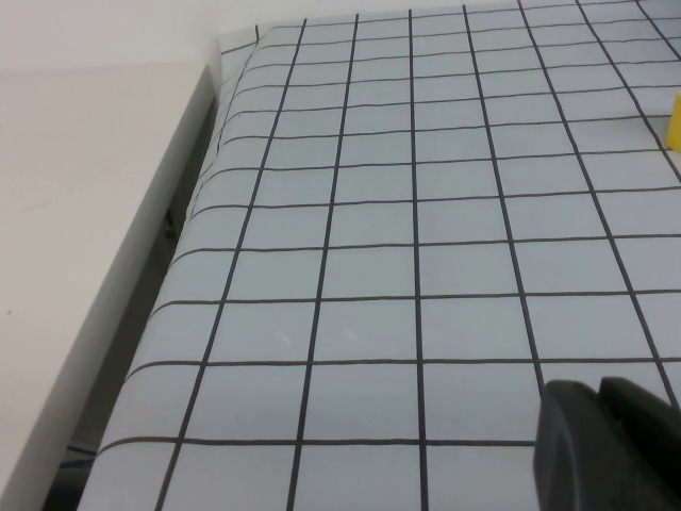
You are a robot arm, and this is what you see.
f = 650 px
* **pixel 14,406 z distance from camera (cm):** 33
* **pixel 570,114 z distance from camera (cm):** 44
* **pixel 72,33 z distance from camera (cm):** 66
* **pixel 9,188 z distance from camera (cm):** 51
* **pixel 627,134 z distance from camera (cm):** 41
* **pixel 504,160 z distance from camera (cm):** 40
